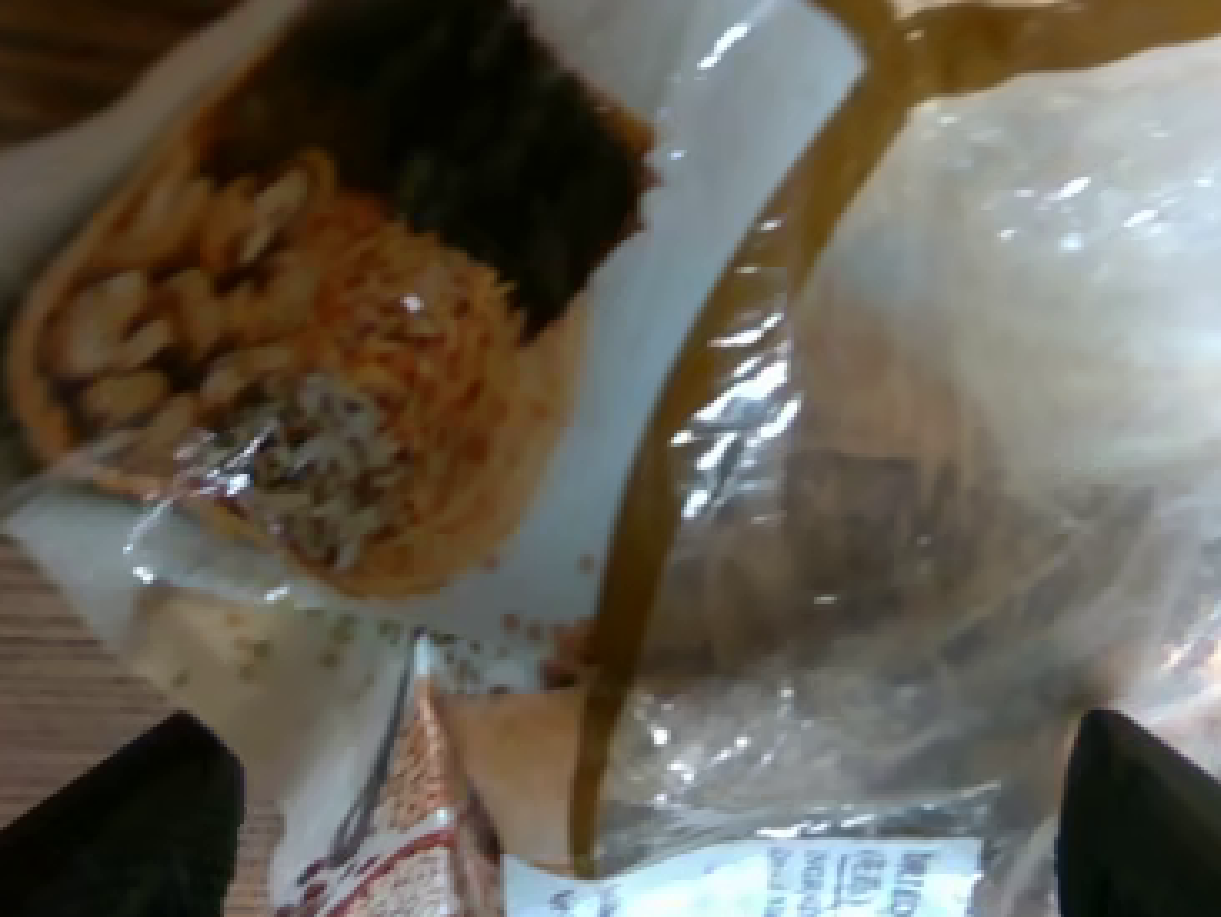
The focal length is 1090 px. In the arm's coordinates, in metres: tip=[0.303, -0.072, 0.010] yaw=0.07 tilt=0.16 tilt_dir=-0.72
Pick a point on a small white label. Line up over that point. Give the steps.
Small white label: at (748, 905)
Going straight down, the gripper lands at: (624, 772)
Offset right in the image ~ 0.009 m
Offset up in the image ~ -0.002 m
Image right, in the arm's axes = (cos(yaw), sin(yaw)) = (cos(0.07), sin(0.07)) = (0.998, 0.070)
Image up, in the arm's axes = (-sin(yaw), cos(yaw)) = (-0.070, 0.998)
Move = offset right * image right + offset up * image up = 0.009 * (0.998, 0.070) + (-0.002) * (-0.070, 0.998) = (0.009, -0.001) m
Target = tip + move = (0.303, -0.072) + (0.009, -0.001) = (0.312, -0.073) m
Length of the move = sqrt(0.009**2 + (-0.001)**2) = 0.009 m
Lined up before the move (within 0.02 m)? 0.009 < 0.02, so yes
